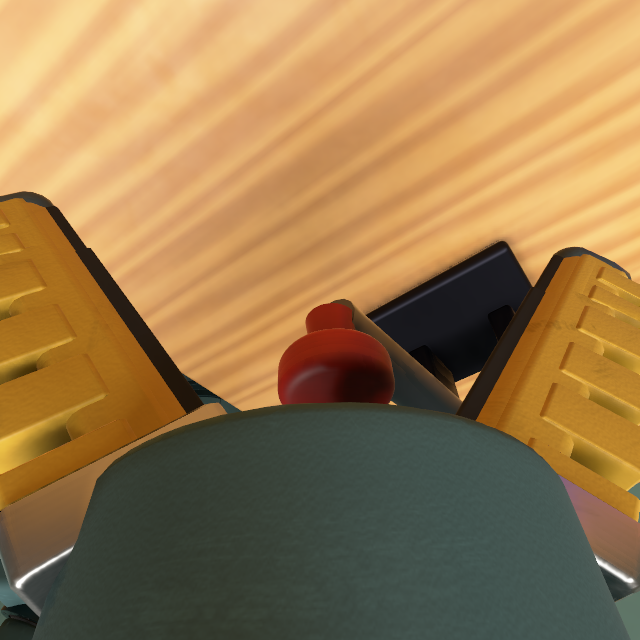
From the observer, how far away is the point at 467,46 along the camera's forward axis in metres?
0.206

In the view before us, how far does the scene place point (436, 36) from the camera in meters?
0.203

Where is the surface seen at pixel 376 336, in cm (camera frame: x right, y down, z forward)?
(1.8, 0.5, 14.9)

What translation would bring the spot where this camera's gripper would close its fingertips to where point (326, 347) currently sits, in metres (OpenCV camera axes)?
(0.003, 0.019, 0.000)

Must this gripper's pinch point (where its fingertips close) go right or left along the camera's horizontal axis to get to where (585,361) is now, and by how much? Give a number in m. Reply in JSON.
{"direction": "right", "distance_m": 0.048}

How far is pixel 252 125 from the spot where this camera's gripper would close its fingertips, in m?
0.140

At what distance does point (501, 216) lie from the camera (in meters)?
0.268

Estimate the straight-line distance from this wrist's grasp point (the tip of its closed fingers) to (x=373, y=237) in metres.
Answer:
0.164

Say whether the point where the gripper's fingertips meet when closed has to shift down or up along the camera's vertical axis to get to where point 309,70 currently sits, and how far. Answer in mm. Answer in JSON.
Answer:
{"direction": "up", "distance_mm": 101}

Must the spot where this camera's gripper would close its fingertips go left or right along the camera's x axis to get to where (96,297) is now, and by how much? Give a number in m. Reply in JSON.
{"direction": "left", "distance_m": 0.036}

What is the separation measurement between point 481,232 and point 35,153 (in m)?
0.242

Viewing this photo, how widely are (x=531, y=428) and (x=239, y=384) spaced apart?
312 mm

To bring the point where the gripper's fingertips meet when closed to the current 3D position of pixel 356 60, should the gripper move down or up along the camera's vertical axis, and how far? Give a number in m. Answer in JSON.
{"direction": "up", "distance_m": 0.104}

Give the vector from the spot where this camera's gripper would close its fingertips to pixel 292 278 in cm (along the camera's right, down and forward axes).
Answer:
(-1.6, -1.4, 17.6)

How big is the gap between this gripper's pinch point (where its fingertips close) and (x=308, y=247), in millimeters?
163

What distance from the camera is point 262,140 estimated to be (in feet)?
0.761

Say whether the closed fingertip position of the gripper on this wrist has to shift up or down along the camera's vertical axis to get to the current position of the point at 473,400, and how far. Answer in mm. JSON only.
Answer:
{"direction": "down", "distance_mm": 25}

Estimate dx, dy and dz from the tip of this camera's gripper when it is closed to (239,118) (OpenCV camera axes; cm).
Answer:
(-3.7, -8.5, 10.6)

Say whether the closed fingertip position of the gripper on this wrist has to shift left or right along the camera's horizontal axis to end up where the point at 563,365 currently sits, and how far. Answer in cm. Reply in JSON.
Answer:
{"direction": "right", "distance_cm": 4.4}

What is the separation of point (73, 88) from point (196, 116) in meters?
0.055
